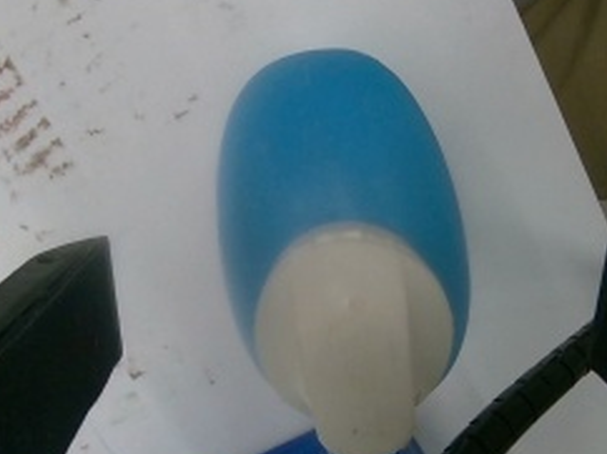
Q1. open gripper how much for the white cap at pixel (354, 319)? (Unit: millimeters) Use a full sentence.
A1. The true width of the white cap at pixel (354, 319) is 32 mm.

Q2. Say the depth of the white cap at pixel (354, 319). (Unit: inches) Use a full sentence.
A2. From the viewpoint of this photo, the white cap at pixel (354, 319) is 3.3 in away.

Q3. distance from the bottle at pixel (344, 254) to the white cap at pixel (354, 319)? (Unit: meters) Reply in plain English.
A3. Straight-line distance, the bottle at pixel (344, 254) to the white cap at pixel (354, 319): 0.012 m.

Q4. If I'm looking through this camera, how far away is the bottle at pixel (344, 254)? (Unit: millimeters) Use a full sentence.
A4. The distance from the camera to the bottle at pixel (344, 254) is 91 mm.

